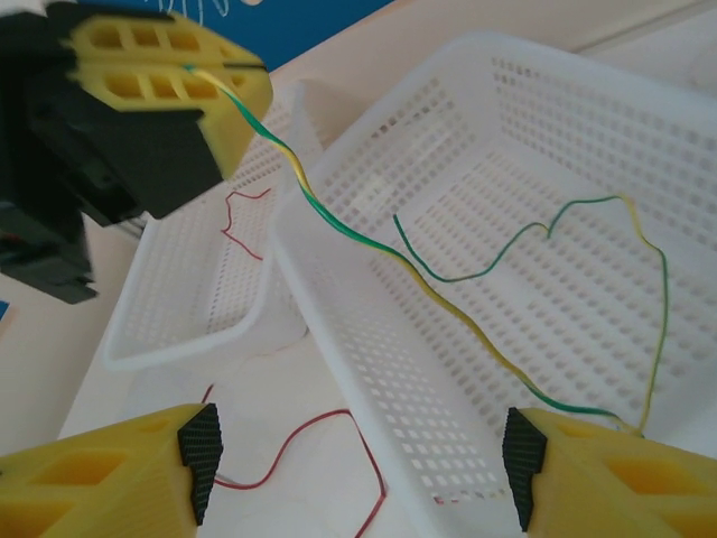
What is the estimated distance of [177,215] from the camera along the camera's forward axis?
0.63 m

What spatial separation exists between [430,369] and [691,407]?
0.571 ft

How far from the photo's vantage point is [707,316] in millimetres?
277

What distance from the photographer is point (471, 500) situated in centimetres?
24.7

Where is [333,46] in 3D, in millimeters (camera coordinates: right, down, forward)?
(-26, -255, 502)

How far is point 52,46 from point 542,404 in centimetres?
32.7

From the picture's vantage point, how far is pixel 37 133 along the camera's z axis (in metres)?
0.13

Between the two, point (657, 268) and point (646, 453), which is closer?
point (646, 453)

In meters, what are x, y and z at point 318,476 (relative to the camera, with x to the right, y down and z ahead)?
(-0.033, 0.183, 0.387)

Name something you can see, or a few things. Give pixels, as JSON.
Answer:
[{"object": "short red cable", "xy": [230, 212]}]

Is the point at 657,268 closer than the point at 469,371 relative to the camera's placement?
Yes

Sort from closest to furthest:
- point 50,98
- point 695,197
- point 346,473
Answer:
1. point 50,98
2. point 695,197
3. point 346,473

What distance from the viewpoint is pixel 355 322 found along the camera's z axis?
0.35 metres

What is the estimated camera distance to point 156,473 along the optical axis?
0.07 m

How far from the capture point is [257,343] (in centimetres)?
45.4

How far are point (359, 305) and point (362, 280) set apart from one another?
5.7cm

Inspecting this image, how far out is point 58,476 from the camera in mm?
67

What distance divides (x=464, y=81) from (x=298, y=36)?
8.36 inches
